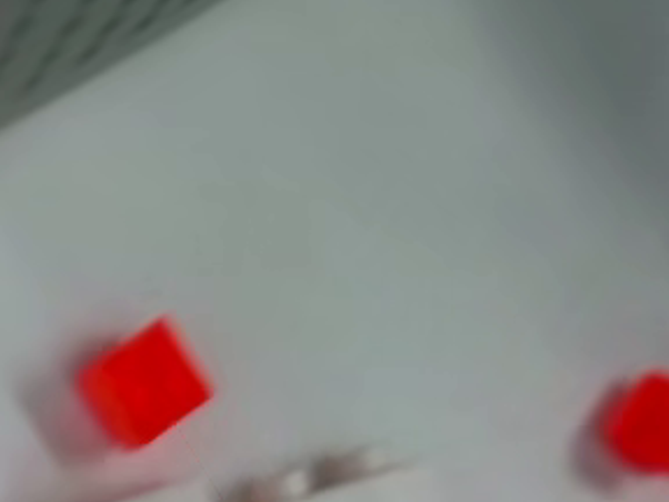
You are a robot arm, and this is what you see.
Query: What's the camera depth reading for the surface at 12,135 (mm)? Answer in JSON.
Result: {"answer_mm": 241}
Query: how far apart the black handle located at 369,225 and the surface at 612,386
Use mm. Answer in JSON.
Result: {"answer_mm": null}
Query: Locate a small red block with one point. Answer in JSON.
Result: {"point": [142, 382]}
